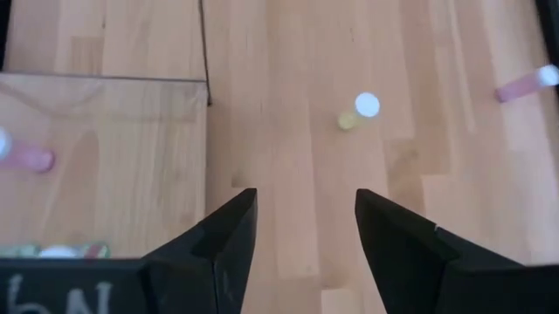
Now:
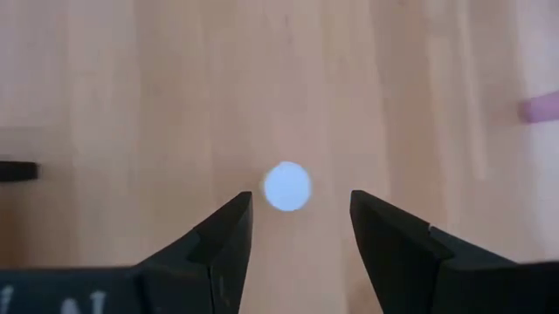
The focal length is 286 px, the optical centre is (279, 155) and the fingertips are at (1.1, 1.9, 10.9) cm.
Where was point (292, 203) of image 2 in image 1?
[372, 110]
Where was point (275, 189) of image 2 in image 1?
[361, 103]
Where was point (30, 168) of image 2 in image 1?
[211, 99]
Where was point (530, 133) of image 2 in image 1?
[503, 108]
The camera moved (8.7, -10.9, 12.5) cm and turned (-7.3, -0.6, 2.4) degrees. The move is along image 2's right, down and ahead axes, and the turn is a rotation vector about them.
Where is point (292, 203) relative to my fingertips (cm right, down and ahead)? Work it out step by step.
Match in image 1: (372, 110)
Lens distortion: small
With the camera's turn undone = (372, 110) rotated by (7.3, 0.6, -2.4) degrees = (375, 67)
Disparity in y = 67 - 203 = -136 px
Pixels from centre = 67 - 155 = -88 px
Depth = (focal length · move down - pixels from centre · move ahead) / disparity = (286 · (-10.9) - (-88) · 12.5) / (-136) = (-3117.4 - (-1100)) / (-136) = -2017.4 / (-136) = 14.8 cm
Right of the camera = (x - centre x) · depth / focal length = (292 - 279) · 14.8 / 286 = 0.7 cm
Down from the camera = (y - centre y) · depth / focal length = (203 - 155) · 14.8 / 286 = 2.5 cm
From the fingertips = (right, down, depth) - fingertips = (0.7, 2.5, 14.8) - (1.1, 1.9, 10.9) = (-0.4, 0.6, 3.9) cm
Between the fingers? no
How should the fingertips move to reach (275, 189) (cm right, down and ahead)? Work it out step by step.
Match in image 1: (361, 103)
Lens distortion: small
With the camera's turn undone = (361, 103) rotated by (7.3, 0.6, -2.4) degrees = (364, 60)
Disparity in y = 60 - 189 = -129 px
Pixels from centre = 60 - 155 = -95 px
Depth = (focal length · move down - pixels from centre · move ahead) / disparity = (286 · (-10.9) - (-95) · 12.5) / (-129) = (-3117.4 - (-1187.5)) / (-129) = -1929.9 / (-129) = 15.0 cm
Right of the camera = (x - centre x) · depth / focal length = (275 - 279) · 15.0 / 286 = -0.2 cm
Down from the camera = (y - centre y) · depth / focal length = (189 - 155) · 15.0 / 286 = 1.8 cm
From the fingertips = (right, down, depth) - fingertips = (-0.2, 1.8, 15.0) - (1.1, 1.9, 10.9) = (-1.3, -0.1, 4.1) cm
Between the fingers? no
